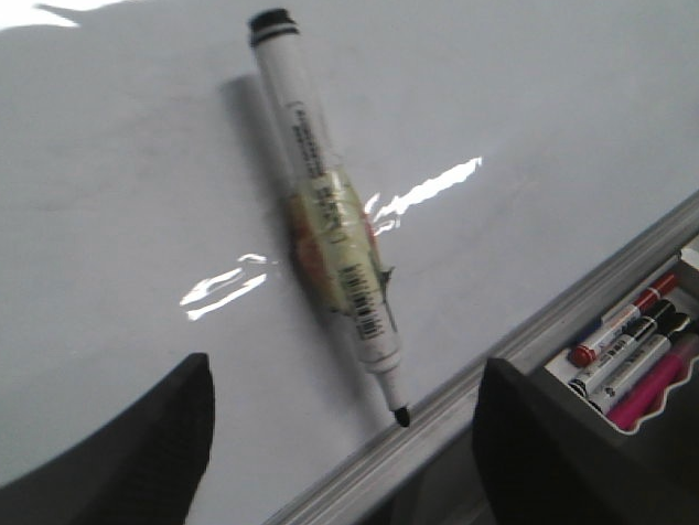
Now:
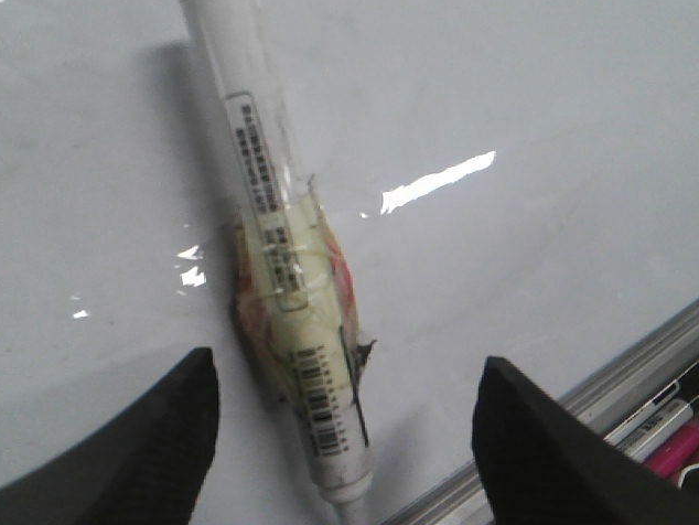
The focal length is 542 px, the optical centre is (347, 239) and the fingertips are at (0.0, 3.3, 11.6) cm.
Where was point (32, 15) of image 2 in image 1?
[151, 68]
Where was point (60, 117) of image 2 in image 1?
[175, 131]
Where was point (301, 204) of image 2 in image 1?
[338, 171]
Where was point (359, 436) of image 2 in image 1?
[389, 325]
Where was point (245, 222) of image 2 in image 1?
[300, 187]
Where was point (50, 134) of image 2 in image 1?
[171, 142]
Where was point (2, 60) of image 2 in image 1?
[138, 98]
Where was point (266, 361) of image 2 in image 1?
[320, 283]
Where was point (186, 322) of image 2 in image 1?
[262, 266]
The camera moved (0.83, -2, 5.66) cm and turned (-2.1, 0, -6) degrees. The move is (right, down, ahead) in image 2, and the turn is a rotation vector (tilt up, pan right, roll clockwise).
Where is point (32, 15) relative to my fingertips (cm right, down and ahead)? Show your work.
Match in image 1: (151, 68)
Lens distortion: small
Without the rotation = (151, 68) rotated by (2.1, 0, 6) degrees = (169, 26)
Shift in x = 169 - 32 = 137 px
Pixels from centre = 169 - 347 = -178 px
Depth = (focal length * move right - pixels from centre * move ahead) / shift = (542 * 0.83 - (-178) * 5.66) / 137 = (449.86 - (-1007.48)) / 137 = 1457.34 / 137 = 10.6 cm
Right of the camera = (x - centre x) * depth / focal length = (32 - 347) * 10.6 / 542 = -6.2 cm
Down from the camera = (y - centre y) * depth / focal length = (15 - 239) * 10.6 / 542 = -4.4 cm
From the fingertips = (right, down, depth) - fingertips = (-6.2, -4.4, 10.6) - (0.0, 3.3, 11.6) = (-6.2, -7.7, -1.0) cm
Between the fingers? no
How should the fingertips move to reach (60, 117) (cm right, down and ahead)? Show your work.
Match in image 1: (175, 131)
Lens distortion: small
Without the rotation = (175, 131) rotated by (2.1, 0, 6) degrees = (187, 93)
Shift in x = 187 - 60 = 127 px
Pixels from centre = 187 - 347 = -160 px
Depth = (focal length * move right - pixels from centre * move ahead) / shift = (542 * 0.83 - (-160) * 5.66) / 127 = (449.86 - (-905.6)) / 127 = 1355.46 / 127 = 10.7 cm
Right of the camera = (x - centre x) * depth / focal length = (60 - 347) * 10.7 / 542 = -5.7 cm
Down from the camera = (y - centre y) * depth / focal length = (117 - 239) * 10.7 / 542 = -2.4 cm
From the fingertips = (right, down, depth) - fingertips = (-5.7, -2.4, 10.7) - (0.0, 3.3, 11.6) = (-5.7, -5.7, -0.9) cm
Between the fingers? no
